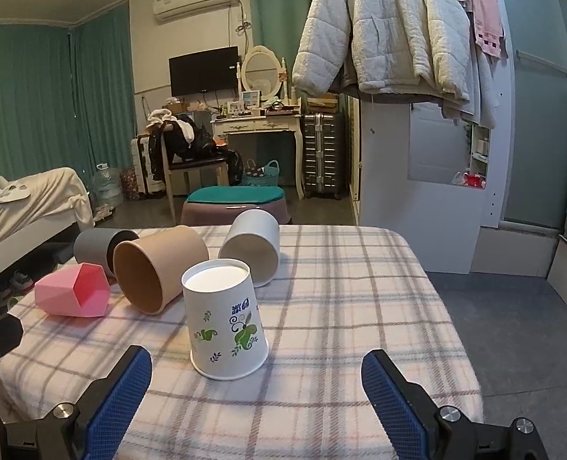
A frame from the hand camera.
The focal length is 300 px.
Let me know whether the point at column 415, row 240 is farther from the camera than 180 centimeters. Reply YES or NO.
NO
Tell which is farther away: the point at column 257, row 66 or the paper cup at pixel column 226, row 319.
That would be the point at column 257, row 66.
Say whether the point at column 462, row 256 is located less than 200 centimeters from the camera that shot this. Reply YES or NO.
YES
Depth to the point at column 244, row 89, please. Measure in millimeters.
About 2582 millimeters from the camera.
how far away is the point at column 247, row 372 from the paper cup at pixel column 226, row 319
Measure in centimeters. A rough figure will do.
My estimate is 6 centimeters.
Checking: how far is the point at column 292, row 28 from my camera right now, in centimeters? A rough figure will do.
The camera is 235 centimeters from the point at column 292, row 28.
